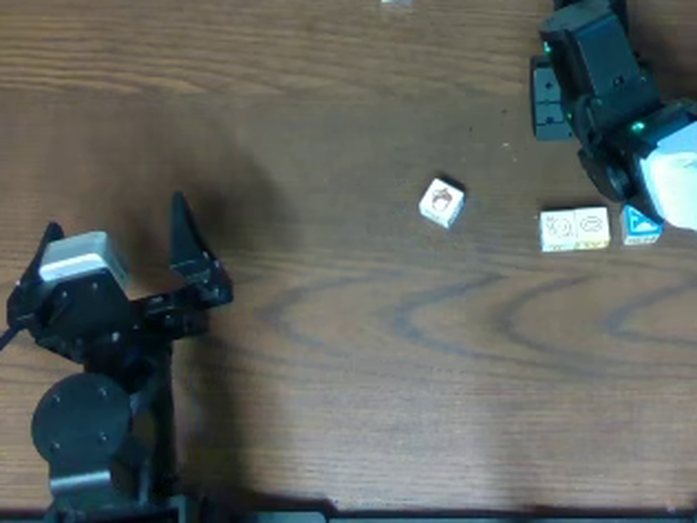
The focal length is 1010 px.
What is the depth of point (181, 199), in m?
0.739
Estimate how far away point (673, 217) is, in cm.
66.2
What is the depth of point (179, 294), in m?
0.690
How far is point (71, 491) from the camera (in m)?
0.571
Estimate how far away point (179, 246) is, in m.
0.703
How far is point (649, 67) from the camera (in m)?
0.849
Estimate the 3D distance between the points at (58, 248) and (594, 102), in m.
0.410
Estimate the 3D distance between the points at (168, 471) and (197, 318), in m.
0.106
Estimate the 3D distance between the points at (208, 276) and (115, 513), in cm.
16.3
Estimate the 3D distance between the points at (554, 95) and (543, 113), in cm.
1.8
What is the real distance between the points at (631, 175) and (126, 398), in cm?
35.2
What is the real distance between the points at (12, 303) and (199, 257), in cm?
13.3
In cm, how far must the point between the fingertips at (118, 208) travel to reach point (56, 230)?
4.8
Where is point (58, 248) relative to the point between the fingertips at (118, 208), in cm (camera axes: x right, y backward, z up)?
-4.3, 0.3, -2.9
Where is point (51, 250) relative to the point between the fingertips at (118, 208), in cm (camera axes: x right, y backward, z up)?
-4.2, 1.8, -3.0
